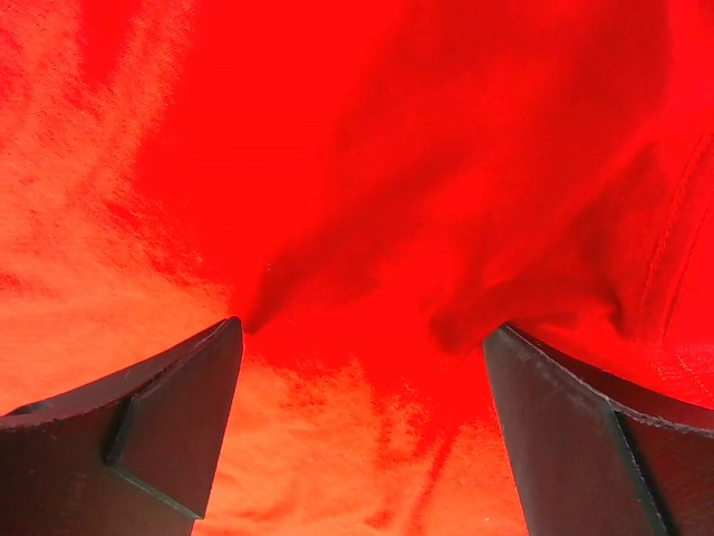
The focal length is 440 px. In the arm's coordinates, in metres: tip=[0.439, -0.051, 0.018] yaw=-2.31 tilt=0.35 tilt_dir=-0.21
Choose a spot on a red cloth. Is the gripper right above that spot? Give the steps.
Red cloth: at (383, 181)
Where the gripper would land: (361, 327)
Gap right in the image ~ 0.006 m
Gap up in the image ~ 0.054 m
Image right, in the arm's axes = (cos(yaw), sin(yaw)) = (cos(-2.31), sin(-2.31)) = (-0.674, -0.739)
Image up, in the arm's axes = (-sin(yaw), cos(yaw)) = (0.739, -0.674)
Move = gap right * image right + gap up * image up = 0.006 * (-0.674, -0.739) + 0.054 * (0.739, -0.674) = (0.036, -0.041) m
Goal = tip + move = (0.439, -0.051) + (0.036, -0.041) = (0.475, -0.092) m
Distance to move = sqrt(0.036**2 + (-0.041)**2) = 0.055 m
Lined up (within 0.02 m)? 0.055 >= 0.02, so no
